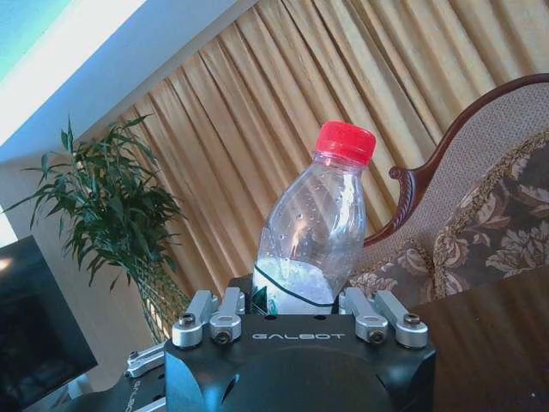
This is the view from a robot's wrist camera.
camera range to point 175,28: 198 cm.
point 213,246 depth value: 269 cm.
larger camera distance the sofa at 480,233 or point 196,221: Point 196,221.
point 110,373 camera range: 243 cm.
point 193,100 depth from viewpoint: 253 cm.
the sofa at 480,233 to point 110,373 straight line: 255 cm.
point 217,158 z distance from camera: 254 cm.
